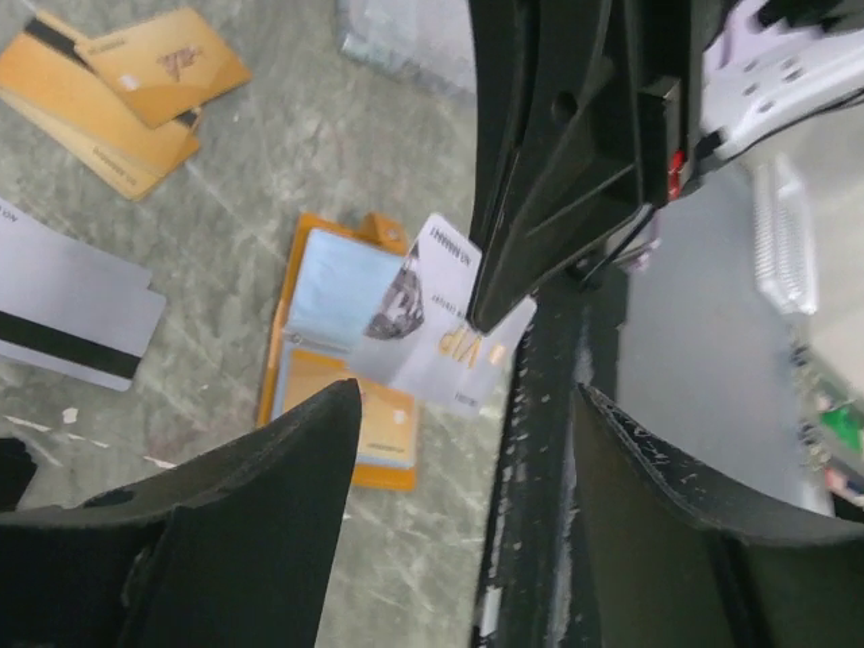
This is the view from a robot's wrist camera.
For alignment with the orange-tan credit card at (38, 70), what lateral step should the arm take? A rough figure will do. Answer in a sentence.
It comes to 23 centimetres left.

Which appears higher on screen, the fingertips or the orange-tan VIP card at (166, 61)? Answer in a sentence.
The orange-tan VIP card at (166, 61) is higher in the photo.

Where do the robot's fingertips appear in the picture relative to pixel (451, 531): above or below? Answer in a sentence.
The robot's fingertips appear above pixel (451, 531) in the picture.

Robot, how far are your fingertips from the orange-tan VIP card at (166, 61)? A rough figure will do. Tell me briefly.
Looks like 32 centimetres.

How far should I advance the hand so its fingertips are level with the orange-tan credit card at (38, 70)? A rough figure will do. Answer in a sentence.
The orange-tan credit card at (38, 70) is 21 centimetres ahead.

